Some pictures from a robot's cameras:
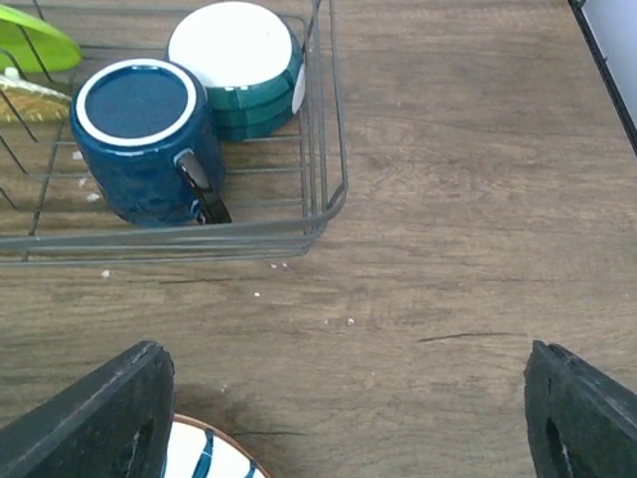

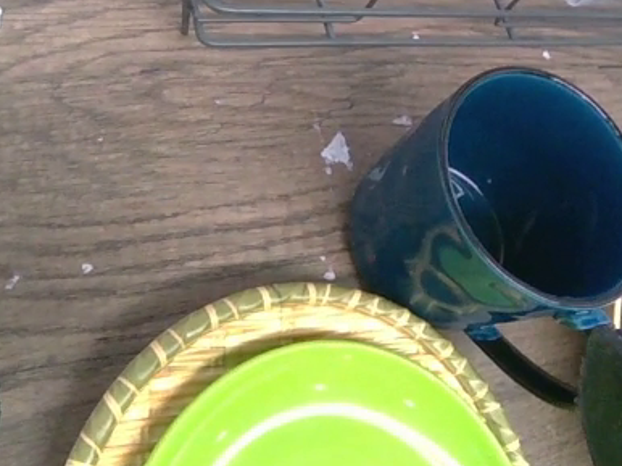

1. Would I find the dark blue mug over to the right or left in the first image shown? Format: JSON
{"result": "left"}
